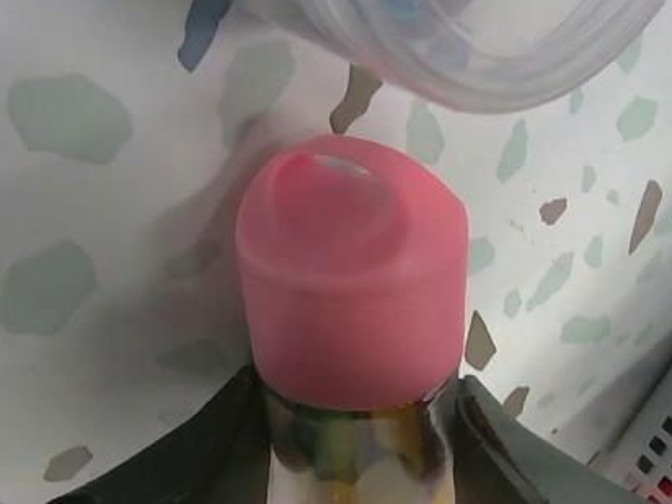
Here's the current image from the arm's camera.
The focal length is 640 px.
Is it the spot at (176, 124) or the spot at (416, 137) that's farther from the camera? The spot at (416, 137).
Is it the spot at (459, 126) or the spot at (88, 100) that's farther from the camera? The spot at (459, 126).
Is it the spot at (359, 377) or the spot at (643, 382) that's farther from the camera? The spot at (643, 382).
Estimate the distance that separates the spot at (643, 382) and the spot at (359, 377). 8.7 inches.
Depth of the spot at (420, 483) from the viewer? 3.9 inches.
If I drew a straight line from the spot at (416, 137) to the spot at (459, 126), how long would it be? 0.5 inches.
